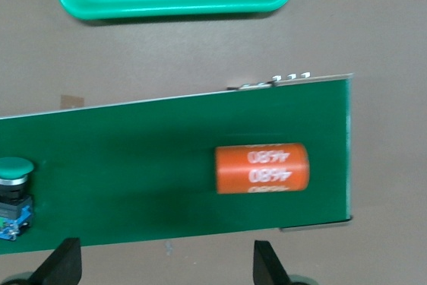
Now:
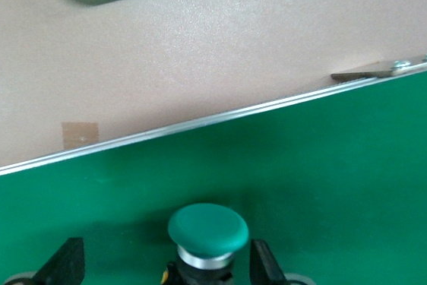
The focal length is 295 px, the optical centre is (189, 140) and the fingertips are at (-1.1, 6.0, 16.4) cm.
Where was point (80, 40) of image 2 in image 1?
[80, 45]
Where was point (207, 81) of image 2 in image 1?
[154, 81]
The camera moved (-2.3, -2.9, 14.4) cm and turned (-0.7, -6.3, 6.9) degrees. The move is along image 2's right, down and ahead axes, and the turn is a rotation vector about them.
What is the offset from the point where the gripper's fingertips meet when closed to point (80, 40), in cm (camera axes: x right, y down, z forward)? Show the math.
In image 1: (80, 45)
Lens distortion: small
With the camera's turn undone = (80, 45) rotated by (0.7, 6.3, -6.9) degrees = (105, 56)
Parallax in x = 105 − 80 = 25 px
Pixels from centre = 105 − 189 = -84 px
Depth = (focal length × move right − pixels from centre × move ahead) ÷ parallax = (295 × (-2.3) − (-84) × 14.4) ÷ 25 = (-678.5 − (-1209.6)) ÷ 25 = 531.1 ÷ 25 = 21.2 cm
Right of the camera ≈ -8.0 cm
Down from the camera ≈ -7.3 cm
Offset = (right, down, depth) − fingertips = (-8.0, -7.3, 21.2) − (-1.1, 6.0, 16.4) = (-6.9, -13.3, 4.8) cm
Would closing now pinch that exact spot? no
